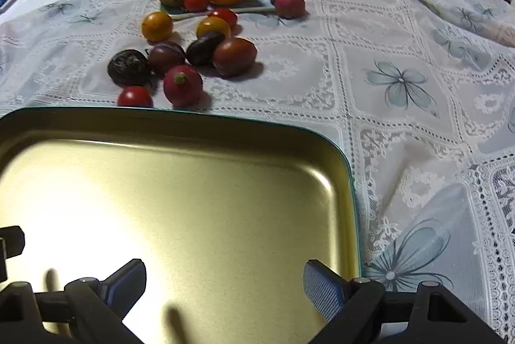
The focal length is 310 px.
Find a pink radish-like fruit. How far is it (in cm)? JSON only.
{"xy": [182, 85], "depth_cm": 25.1}
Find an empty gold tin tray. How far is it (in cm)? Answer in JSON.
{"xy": [157, 122], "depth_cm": 23.8}
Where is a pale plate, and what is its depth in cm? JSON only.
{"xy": [257, 6], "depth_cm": 39.0}
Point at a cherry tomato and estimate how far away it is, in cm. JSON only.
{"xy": [136, 97], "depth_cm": 25.0}
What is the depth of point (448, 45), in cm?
32.0
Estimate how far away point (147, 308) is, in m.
0.179
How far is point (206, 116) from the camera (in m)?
0.229
